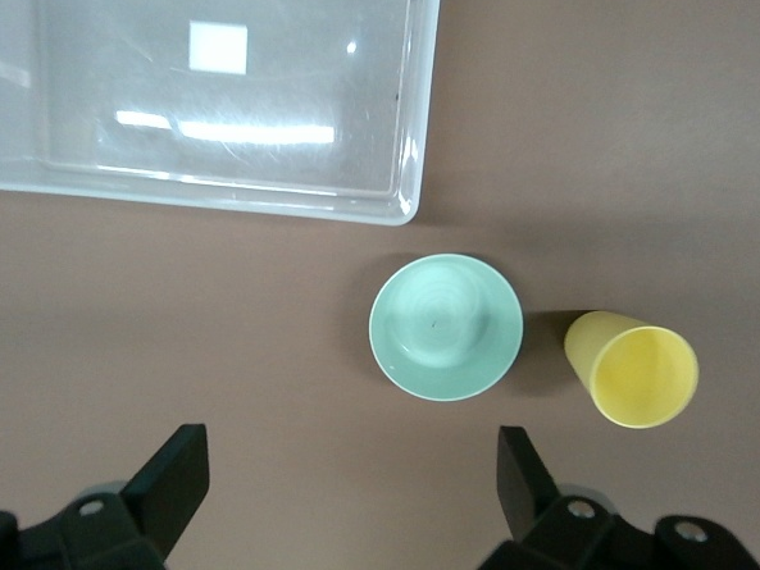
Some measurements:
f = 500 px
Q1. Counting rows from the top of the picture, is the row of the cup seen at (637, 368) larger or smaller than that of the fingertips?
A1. The row number is smaller for the cup seen at (637, 368).

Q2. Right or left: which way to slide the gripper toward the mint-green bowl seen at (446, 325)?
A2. Relative to the gripper, the mint-green bowl seen at (446, 325) is on the right.

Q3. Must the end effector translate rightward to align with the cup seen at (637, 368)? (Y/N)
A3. Y

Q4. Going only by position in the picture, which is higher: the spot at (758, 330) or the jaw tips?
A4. In the picture, the spot at (758, 330) appears higher than the jaw tips.

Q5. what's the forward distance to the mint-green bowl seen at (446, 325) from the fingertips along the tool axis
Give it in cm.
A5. The fingertips would draw even with the mint-green bowl seen at (446, 325) after a forward move of 26.8 cm.

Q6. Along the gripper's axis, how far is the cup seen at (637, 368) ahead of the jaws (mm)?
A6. Measured along the approach axis, the fingertips are short of the cup seen at (637, 368) by 243 mm.

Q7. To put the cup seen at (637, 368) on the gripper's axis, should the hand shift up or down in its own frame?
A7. In the end effector's frame, pointing straight at the cup seen at (637, 368) requires the gripper to move down.

